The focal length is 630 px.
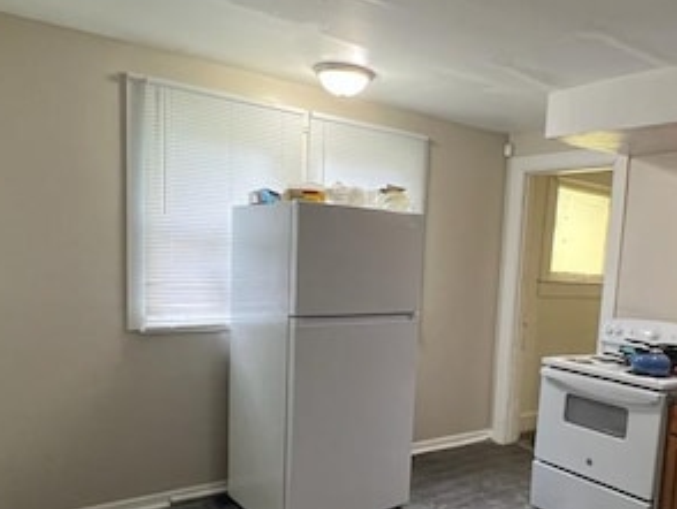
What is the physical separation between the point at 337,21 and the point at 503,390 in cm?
291

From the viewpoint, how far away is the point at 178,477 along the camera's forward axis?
3.36 metres

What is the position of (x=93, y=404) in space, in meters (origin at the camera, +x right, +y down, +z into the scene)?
(-1.12, 0.73, 3.16)

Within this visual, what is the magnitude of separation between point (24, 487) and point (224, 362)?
3.40 feet

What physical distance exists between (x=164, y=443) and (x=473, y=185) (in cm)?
252

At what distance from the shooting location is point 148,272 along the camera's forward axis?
3282mm

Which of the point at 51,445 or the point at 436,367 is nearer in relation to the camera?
the point at 51,445

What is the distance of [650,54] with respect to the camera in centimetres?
244

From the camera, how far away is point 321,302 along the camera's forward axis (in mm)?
2866

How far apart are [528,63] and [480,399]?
8.47 ft

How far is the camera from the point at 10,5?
2.87 metres

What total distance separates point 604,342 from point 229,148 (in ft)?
7.62

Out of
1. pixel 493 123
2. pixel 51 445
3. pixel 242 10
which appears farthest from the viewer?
pixel 493 123

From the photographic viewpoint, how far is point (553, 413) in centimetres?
308

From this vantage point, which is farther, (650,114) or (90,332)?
(90,332)

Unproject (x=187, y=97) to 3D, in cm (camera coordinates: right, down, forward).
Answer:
(-69, -73, 333)

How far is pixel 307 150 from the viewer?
366 centimetres

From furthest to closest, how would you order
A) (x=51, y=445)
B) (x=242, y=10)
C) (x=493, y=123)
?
(x=493, y=123)
(x=51, y=445)
(x=242, y=10)

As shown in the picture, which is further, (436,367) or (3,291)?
(436,367)

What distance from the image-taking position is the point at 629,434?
105 inches

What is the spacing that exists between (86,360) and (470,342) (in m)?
2.47

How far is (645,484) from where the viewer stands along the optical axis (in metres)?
2.59

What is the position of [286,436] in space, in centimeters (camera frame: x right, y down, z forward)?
(-21, 83, 283)
